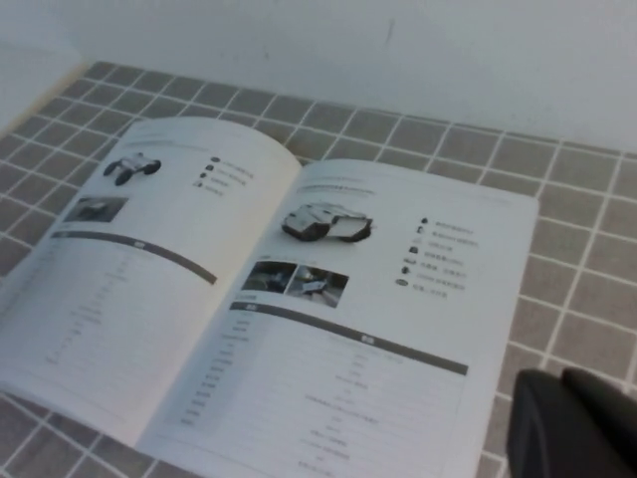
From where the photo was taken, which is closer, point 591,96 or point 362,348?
point 362,348

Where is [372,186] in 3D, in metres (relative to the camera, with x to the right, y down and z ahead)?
(0.047, -0.055, 0.505)

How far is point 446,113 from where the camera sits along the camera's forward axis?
1.774 ft

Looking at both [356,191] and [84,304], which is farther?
[356,191]

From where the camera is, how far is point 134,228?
1.599ft

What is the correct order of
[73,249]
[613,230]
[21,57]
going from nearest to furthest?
1. [613,230]
2. [73,249]
3. [21,57]

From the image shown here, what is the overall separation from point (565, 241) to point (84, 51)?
595mm

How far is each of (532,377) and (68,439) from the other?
37.0 centimetres

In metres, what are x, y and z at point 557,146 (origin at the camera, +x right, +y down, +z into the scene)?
(0.198, -0.087, 0.500)

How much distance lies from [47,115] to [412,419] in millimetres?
523

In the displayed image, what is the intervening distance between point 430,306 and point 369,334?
4.7 cm

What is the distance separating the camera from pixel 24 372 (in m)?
0.412

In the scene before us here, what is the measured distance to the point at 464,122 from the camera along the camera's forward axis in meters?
0.540

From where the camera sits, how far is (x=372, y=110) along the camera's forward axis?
574 millimetres

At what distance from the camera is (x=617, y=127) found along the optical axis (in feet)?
1.559

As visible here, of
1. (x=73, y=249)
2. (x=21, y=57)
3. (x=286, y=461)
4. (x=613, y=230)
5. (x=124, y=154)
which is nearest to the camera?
(x=286, y=461)

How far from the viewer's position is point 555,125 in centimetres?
50.1

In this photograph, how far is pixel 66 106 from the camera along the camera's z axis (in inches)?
26.34

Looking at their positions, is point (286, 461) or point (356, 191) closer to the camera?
point (286, 461)

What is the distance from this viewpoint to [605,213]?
448 millimetres

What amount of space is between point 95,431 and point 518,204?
1.133 feet

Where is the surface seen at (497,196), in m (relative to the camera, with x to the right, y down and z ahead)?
(0.142, -0.044, 0.476)

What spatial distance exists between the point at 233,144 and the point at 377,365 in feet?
0.838
